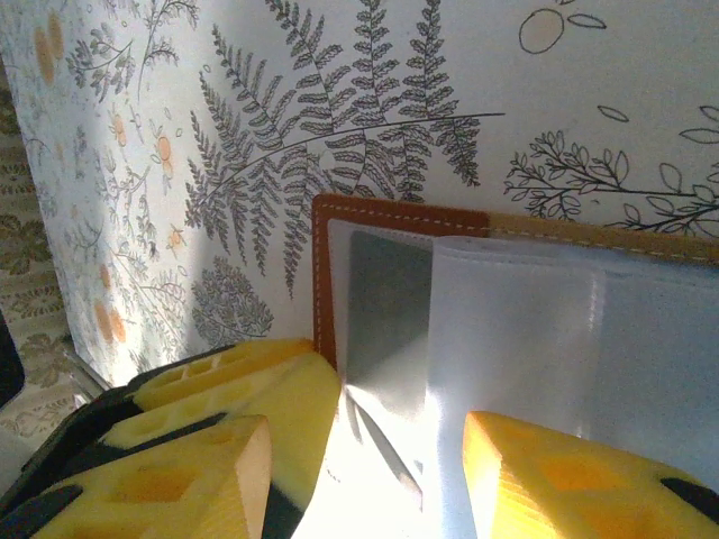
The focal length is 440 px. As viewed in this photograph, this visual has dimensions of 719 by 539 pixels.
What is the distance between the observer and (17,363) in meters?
0.138

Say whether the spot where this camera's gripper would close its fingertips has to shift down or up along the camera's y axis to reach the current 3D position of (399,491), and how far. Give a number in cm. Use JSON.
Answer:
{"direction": "down", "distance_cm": 3.4}

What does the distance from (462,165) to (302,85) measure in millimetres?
61

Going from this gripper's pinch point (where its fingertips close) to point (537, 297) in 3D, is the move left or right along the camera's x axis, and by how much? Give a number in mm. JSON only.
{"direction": "right", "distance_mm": 33}

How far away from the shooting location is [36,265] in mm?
503

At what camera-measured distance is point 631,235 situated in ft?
0.263

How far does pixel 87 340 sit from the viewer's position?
16.71 inches

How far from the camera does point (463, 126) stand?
0.326 feet

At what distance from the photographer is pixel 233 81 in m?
0.157

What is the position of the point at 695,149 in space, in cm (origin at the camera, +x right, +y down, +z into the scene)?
(5.5, -2.0, 7.1)

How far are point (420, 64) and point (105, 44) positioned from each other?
21.1 cm

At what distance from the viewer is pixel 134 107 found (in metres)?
0.223

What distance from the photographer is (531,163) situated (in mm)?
90

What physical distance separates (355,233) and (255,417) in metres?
0.058

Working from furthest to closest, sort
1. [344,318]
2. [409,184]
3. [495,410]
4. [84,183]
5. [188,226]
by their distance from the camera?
[84,183] > [188,226] > [344,318] > [409,184] > [495,410]

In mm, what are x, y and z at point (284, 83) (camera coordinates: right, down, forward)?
(-25, -59, 138)

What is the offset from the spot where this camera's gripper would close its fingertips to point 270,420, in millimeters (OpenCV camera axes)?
(-26, 4, 22)

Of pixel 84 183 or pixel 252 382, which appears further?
pixel 84 183

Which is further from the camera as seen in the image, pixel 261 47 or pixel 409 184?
pixel 261 47

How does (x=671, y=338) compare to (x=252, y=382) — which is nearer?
(x=671, y=338)

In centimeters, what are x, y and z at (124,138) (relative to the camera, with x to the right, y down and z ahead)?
(-13.2, -7.2, 24.1)

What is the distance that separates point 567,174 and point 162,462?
9.0cm

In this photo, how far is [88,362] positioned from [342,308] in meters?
0.421

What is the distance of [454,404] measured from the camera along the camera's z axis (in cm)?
9.9

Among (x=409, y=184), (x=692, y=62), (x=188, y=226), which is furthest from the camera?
(x=188, y=226)

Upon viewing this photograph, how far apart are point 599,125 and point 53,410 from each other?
652mm

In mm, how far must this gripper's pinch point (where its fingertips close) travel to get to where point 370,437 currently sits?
49
